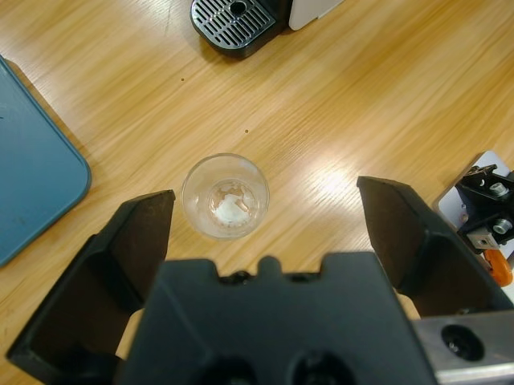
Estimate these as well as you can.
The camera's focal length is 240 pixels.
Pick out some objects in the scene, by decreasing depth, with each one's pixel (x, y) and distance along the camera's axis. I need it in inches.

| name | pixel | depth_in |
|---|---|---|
| black coffee machine | [234, 28] | 10.6 |
| blue tray | [42, 176] | 10.4 |

